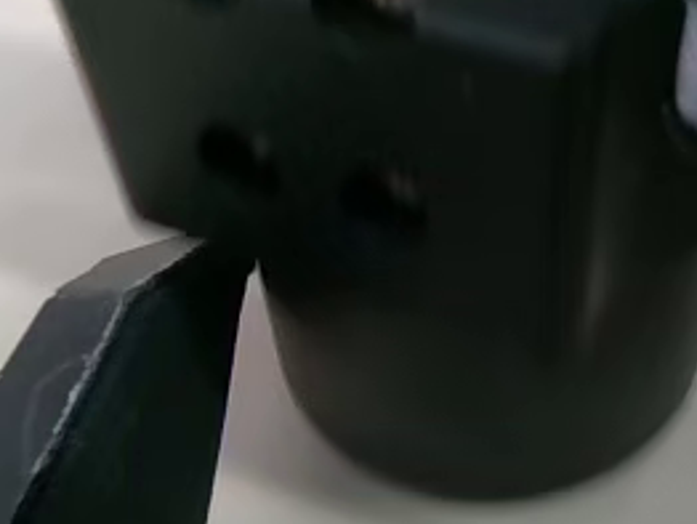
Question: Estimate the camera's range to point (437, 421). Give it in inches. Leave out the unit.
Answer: 3.6

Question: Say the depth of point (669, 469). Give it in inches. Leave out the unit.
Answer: 3.8

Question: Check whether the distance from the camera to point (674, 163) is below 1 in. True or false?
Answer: false

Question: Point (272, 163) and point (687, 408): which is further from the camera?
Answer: point (687, 408)

